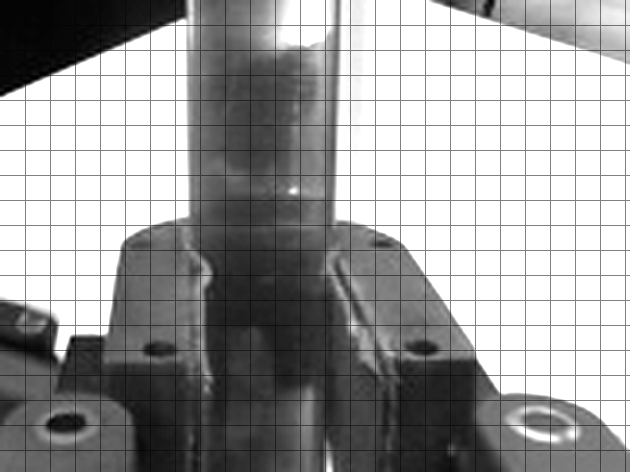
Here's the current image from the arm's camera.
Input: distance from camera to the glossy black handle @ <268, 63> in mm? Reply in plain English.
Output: The glossy black handle @ <268, 63> appears at a camera distance of 88 mm.
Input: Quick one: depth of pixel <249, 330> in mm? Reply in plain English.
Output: Pixel <249, 330> has a depth from the camera of 90 mm.
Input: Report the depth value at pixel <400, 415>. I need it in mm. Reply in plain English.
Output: In this image, the depth of pixel <400, 415> is roughly 77 mm.
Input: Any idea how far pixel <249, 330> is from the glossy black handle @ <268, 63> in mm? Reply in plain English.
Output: The straight-line distance between pixel <249, 330> and the glossy black handle @ <268, 63> is 28 mm.
